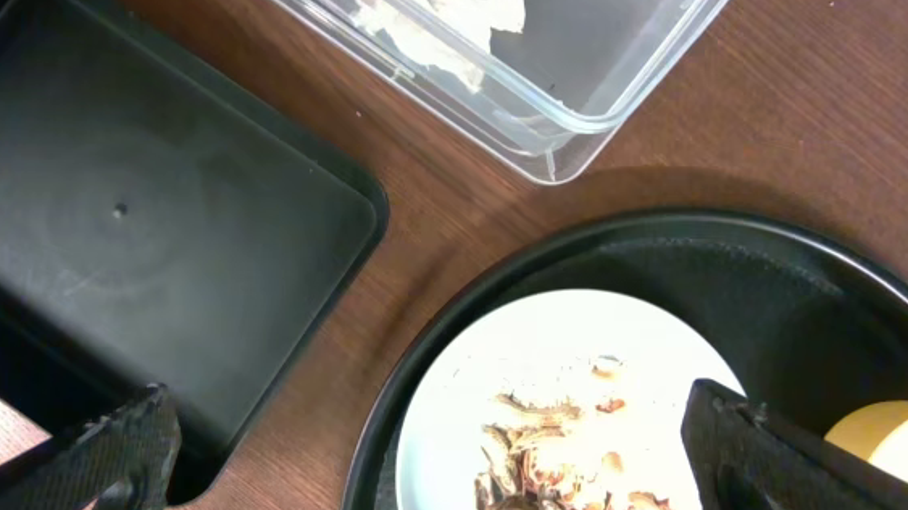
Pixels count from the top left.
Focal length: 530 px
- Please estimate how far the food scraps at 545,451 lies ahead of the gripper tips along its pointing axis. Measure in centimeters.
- 12.3 cm
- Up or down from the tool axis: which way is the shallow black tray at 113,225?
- down
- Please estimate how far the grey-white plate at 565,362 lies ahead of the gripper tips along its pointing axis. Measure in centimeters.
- 15.0 cm
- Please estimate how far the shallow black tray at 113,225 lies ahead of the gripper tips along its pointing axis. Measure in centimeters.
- 19.2 cm
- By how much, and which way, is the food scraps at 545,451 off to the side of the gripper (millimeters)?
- right: 58 mm
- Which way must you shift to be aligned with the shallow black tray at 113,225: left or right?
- left
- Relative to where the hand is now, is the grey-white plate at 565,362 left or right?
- right
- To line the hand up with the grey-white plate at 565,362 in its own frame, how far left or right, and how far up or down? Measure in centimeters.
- right: 7.0 cm, then down: 11.7 cm
